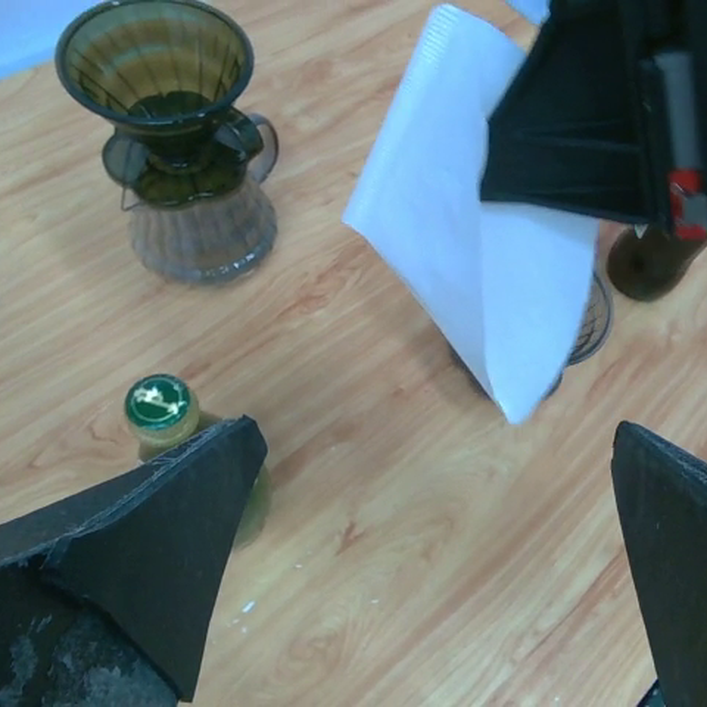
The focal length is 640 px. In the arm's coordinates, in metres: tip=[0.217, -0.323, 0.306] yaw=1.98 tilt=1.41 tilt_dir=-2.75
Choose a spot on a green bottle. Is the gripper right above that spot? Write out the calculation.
Green bottle: pixel (162, 402)
Where the gripper would land: (366, 614)
Gap right in the picture ≈ -0.094 m
Gap up in the picture ≈ 0.050 m
Picture right, in the arm's axes = (cos(yaw), sin(yaw)) = (cos(1.98), sin(1.98)) = (-0.398, 0.917)
Picture up, in the arm's axes = (-sin(yaw), cos(yaw)) = (-0.917, -0.398)
Move = gap right · picture right + gap up · picture up = -0.094 · (-0.398, 0.917) + 0.050 · (-0.917, -0.398) = (-0.008, -0.106) m
New position = tip + move = (0.217, -0.323) + (-0.008, -0.106) = (0.209, -0.429) m
Length of the move = √((-0.008)² + (-0.106)²) = 0.106 m
Lined up (within 0.02 m)? 0.106 ≥ 0.02, so no
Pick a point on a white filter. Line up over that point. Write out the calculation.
White filter: pixel (467, 271)
Where the gripper would land: (366, 614)
Gap right in the picture ≈ 0.019 m
Gap up in the picture ≈ 0.082 m
Picture right, in the arm's axes = (cos(yaw), sin(yaw)) = (cos(1.98), sin(1.98)) = (-0.398, 0.917)
Picture up, in the arm's axes = (-sin(yaw), cos(yaw)) = (-0.917, -0.398)
Move = gap right · picture right + gap up · picture up = 0.019 · (-0.398, 0.917) + 0.082 · (-0.917, -0.398) = (-0.083, -0.015) m
New position = tip + move = (0.217, -0.323) + (-0.083, -0.015) = (0.134, -0.338) m
Length of the move = √((-0.083)² + (-0.015)²) = 0.084 m
Lined up to begin with (within 0.02 m)? 0.084 ≥ 0.02, so no
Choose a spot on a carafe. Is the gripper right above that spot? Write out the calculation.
Carafe: pixel (155, 61)
Where the gripper would land: (366, 614)
Gap right in the picture ≈ -0.158 m
Gap up in the picture ≈ 0.297 m
Picture right, in the arm's axes = (cos(yaw), sin(yaw)) = (cos(1.98), sin(1.98)) = (-0.398, 0.917)
Picture up, in the arm's axes = (-sin(yaw), cos(yaw)) = (-0.917, -0.398)
Move = gap right · picture right + gap up · picture up = -0.158 · (-0.398, 0.917) + 0.297 · (-0.917, -0.398) = (-0.209, -0.263) m
New position = tip + move = (0.217, -0.323) + (-0.209, -0.263) = (0.008, -0.586) m
Length of the move = √((-0.209)² + (-0.263)²) = 0.336 m
Lined up (within 0.02 m)? 0.336 ≥ 0.02, so no
